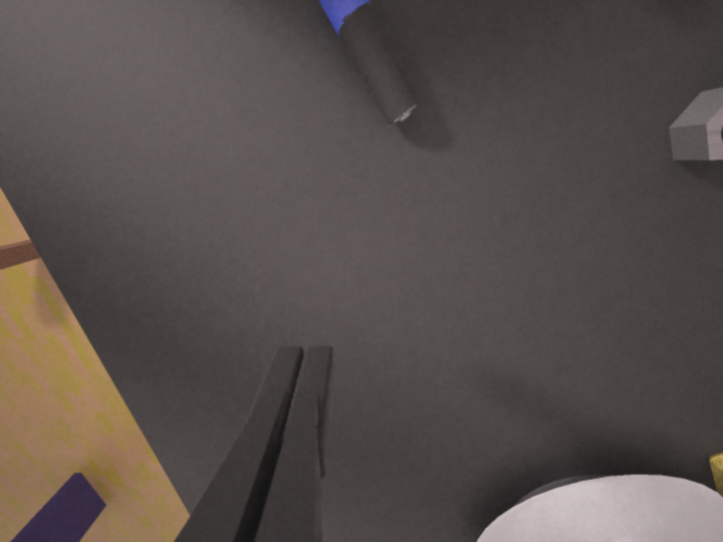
nearer to lens (pixel 563,429 / the plate @ 613,512):
pixel 563,429
range to pixel 9,457:
162.4 cm
pixel 298,56 distance from viewpoint:
10.4 cm
estimated depth of pixel 577,42:
10.1 cm
camera depth of pixel 161,416:
18.5 cm
pixel 90,454 distance from lens:
160.2 cm
